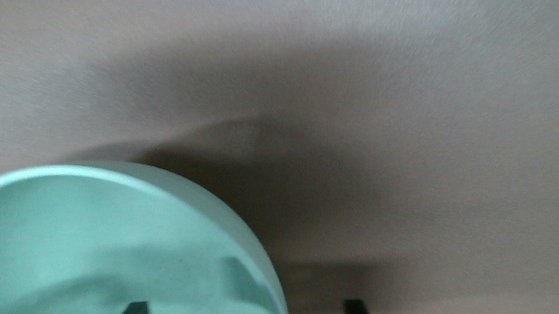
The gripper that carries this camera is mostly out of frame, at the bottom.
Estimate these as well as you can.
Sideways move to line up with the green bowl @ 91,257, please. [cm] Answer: 7.6 left
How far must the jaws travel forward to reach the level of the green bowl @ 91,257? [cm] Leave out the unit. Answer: 2.2
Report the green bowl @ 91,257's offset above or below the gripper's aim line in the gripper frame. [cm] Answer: 1.6 up
